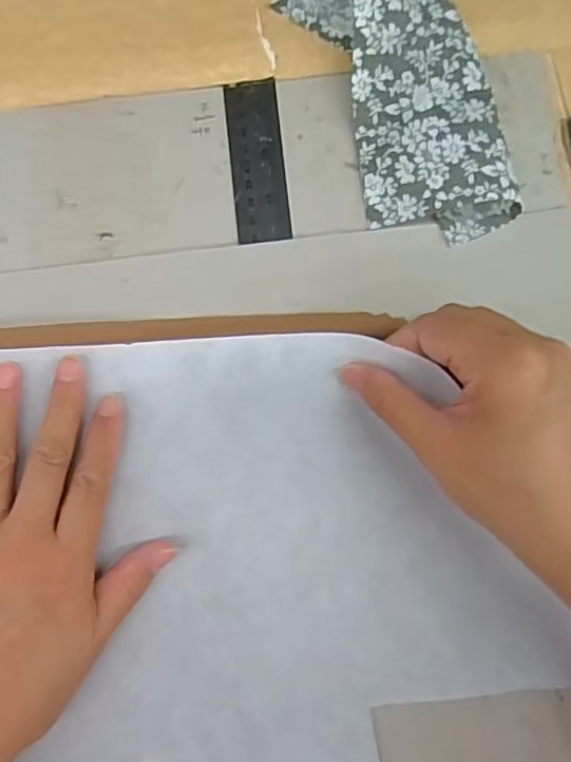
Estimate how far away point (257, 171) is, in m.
0.33
